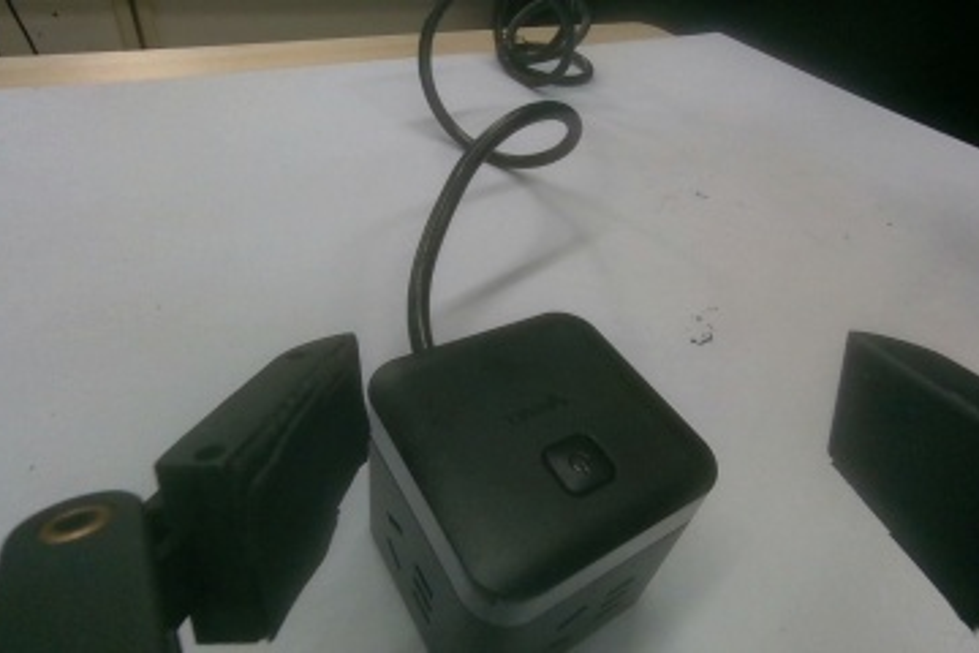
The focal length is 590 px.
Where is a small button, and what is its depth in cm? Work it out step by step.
Position in the image: (577, 463)
Edge pixels: (562, 441), (598, 488)
Size in pixels = sqrt((598 - 562)^2 + (488 - 441)^2) = 59 px
Real size ≈ 1.2 cm
Depth = focal length * real size / size in pixels = 590 * 1.2 / 59 = 12.0 cm
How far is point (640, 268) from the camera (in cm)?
27.9
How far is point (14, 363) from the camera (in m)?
0.180
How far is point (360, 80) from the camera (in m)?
0.371
